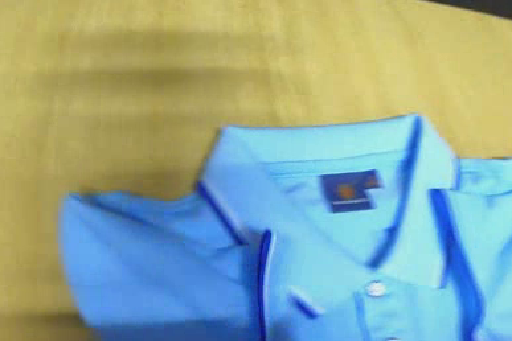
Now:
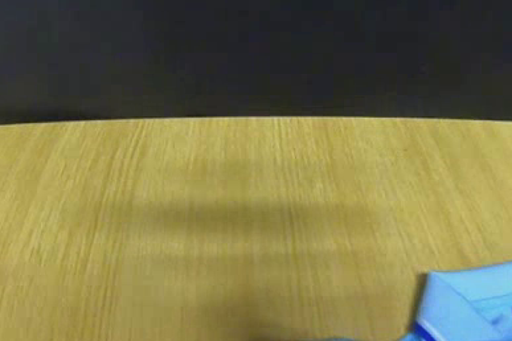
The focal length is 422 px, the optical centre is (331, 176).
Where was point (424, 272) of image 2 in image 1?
[220, 128]
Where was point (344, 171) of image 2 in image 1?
[168, 26]
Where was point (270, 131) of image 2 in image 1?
out of view
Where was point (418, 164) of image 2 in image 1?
[250, 23]
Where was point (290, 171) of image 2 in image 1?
[113, 26]
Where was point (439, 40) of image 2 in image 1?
out of view
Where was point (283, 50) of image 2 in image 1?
out of view
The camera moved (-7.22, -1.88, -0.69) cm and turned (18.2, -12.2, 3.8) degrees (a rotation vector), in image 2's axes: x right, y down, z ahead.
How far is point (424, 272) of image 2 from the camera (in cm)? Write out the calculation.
Same point in image 1: (220, 128)
Lens distortion: too large to triangulate
Depth ≈ 26.8 cm
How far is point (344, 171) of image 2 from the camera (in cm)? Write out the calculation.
Same point in image 1: (168, 26)
Lens distortion: too large to triangulate
Depth ≈ 33.2 cm
